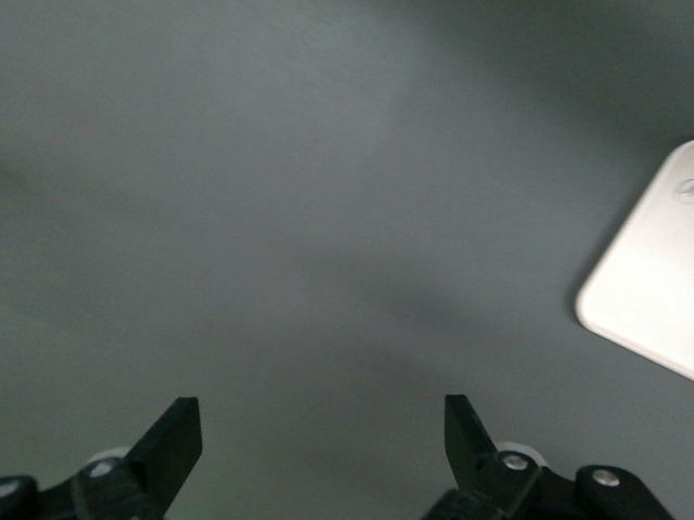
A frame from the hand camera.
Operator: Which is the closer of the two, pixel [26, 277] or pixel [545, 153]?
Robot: That's pixel [545, 153].
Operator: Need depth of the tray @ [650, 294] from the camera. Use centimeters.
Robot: Somewhere near 44 cm.
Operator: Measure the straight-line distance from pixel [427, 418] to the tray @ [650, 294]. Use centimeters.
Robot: It's about 28 cm.
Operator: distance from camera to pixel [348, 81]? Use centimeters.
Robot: Depth: 41 cm.
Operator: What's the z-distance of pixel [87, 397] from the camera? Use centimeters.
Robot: About 52 cm from the camera.
